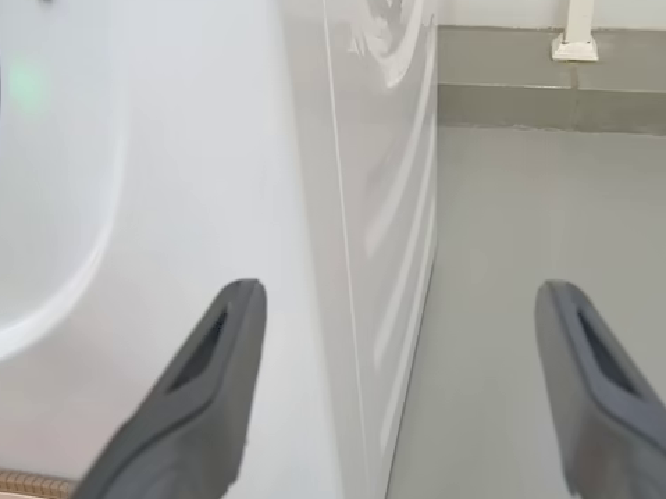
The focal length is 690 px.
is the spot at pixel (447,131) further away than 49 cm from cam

yes

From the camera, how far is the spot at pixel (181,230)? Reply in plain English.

From where the picture was taken, the spot at pixel (181,230) is about 27.6 cm away.

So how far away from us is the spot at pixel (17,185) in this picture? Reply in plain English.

Measured from the camera, the spot at pixel (17,185) is 31.1 cm away.

